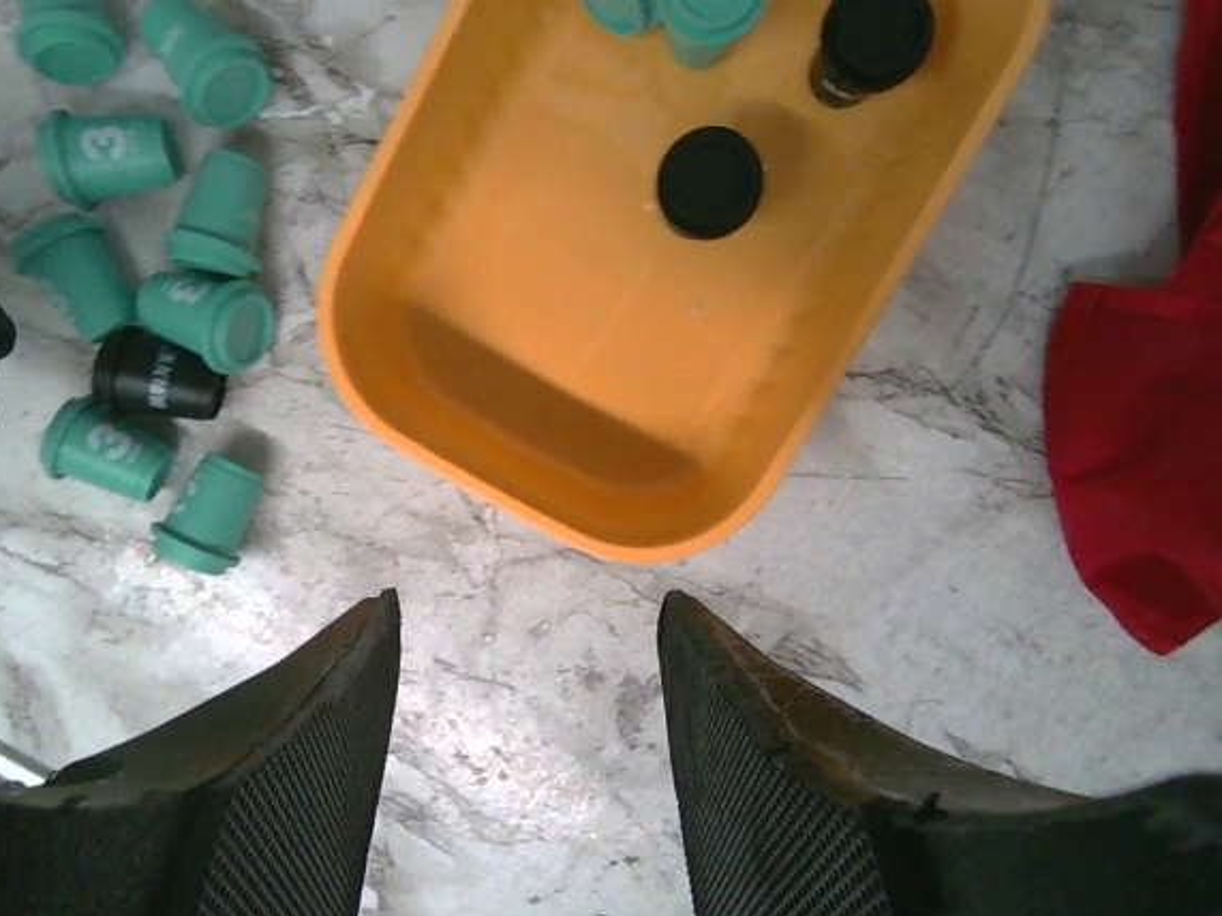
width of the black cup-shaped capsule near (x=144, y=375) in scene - 28 mm
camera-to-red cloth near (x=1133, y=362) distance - 302 mm
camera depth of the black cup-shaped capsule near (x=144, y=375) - 317 mm
